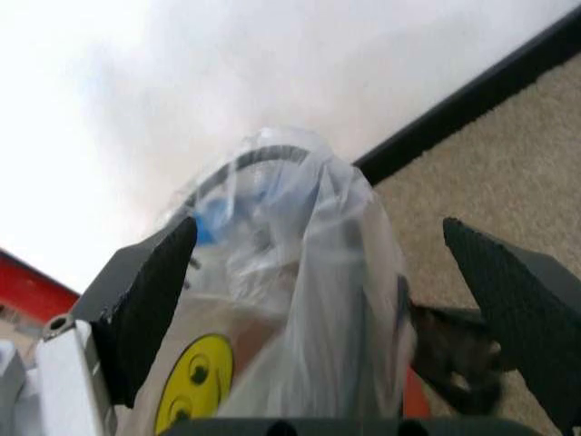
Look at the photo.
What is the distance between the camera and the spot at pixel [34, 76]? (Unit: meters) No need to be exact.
0.44 meters, roughly.
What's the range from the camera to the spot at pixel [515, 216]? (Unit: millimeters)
Roughly 353 millimeters from the viewpoint.
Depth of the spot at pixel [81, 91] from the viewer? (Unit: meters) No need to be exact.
It's 0.45 meters away.
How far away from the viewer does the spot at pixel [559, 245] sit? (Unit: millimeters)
Somewhere near 313 millimeters.
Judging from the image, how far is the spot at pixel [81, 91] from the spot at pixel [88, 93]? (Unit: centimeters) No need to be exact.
Somewhere around 1 centimeter.
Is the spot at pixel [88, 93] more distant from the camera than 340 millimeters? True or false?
true
